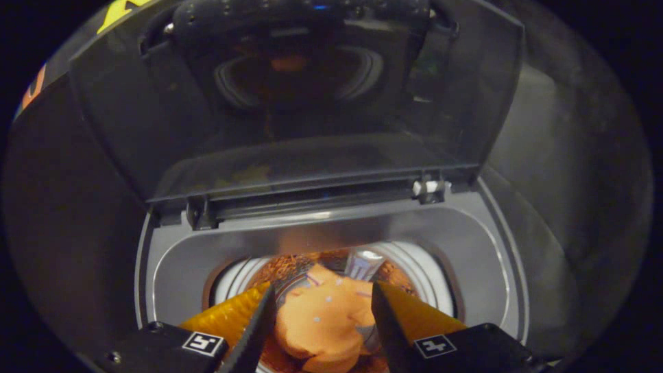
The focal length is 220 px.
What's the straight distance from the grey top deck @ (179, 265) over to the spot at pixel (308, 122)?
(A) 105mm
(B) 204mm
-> B
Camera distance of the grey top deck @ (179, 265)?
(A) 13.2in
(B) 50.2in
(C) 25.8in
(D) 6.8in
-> D
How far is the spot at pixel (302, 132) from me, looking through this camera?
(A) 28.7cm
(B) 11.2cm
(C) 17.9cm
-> C
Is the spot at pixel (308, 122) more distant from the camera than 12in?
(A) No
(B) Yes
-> A
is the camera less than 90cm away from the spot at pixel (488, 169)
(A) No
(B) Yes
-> B
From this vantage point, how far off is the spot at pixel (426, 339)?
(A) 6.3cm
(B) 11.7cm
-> A
